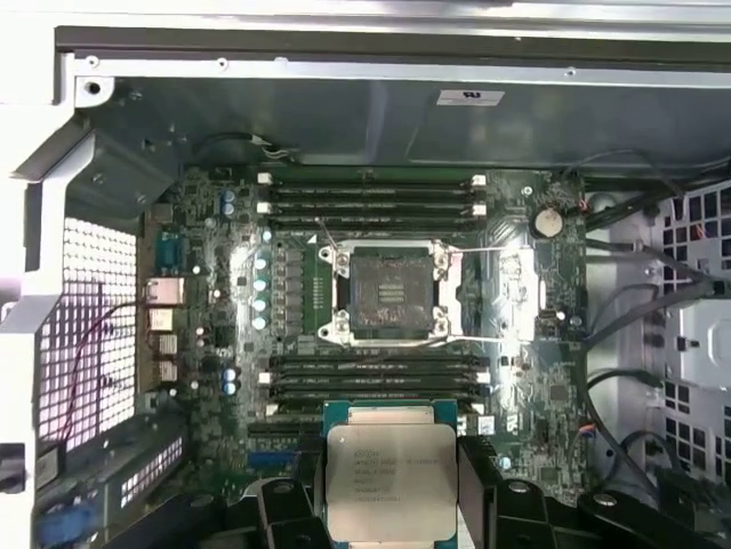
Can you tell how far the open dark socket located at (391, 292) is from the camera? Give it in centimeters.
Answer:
32.2
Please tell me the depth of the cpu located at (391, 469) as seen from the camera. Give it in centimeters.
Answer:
14.4
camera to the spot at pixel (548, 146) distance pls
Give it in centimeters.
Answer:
28.6
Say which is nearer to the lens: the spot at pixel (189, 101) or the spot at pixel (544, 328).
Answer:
spot at pixel (189, 101)
